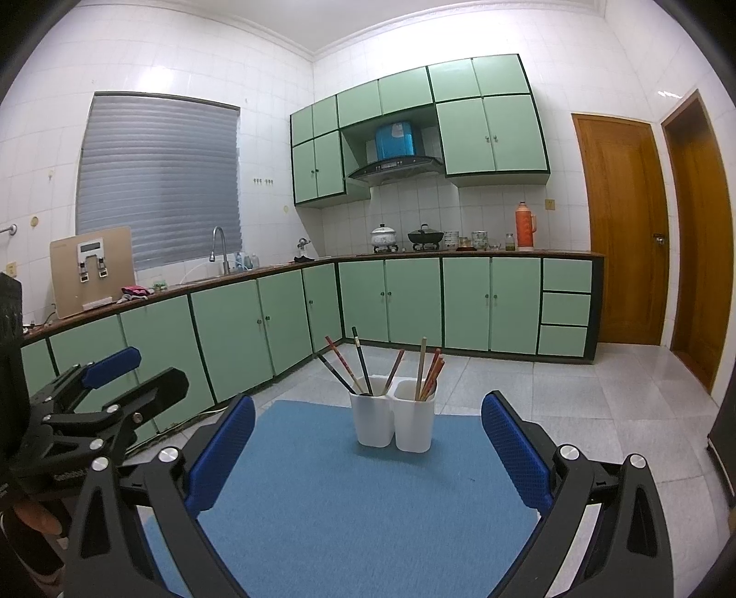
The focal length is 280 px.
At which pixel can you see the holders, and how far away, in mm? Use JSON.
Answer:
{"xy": [393, 421], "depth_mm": 479}

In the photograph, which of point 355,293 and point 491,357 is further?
point 355,293

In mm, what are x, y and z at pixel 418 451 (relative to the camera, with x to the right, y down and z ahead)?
(91, 247, 460)

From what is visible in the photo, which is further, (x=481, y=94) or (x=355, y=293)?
(x=355, y=293)

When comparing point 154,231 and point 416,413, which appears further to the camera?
point 154,231

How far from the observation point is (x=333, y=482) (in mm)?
405

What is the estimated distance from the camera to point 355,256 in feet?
7.626

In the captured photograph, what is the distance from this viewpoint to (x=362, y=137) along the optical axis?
2.401m

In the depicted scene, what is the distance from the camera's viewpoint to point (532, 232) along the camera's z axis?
165.3cm

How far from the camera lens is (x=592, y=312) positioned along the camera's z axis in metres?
1.458

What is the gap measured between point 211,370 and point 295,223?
175.6 cm

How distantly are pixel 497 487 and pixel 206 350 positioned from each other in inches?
61.39

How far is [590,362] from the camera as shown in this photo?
1.551 m

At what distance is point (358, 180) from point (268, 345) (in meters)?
1.634

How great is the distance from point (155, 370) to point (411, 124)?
2.604m

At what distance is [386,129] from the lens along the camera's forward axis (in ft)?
6.908

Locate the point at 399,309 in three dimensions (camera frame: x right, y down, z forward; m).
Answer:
(0.250, -0.037, 2.237)

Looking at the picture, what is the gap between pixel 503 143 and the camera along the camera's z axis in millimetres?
1559
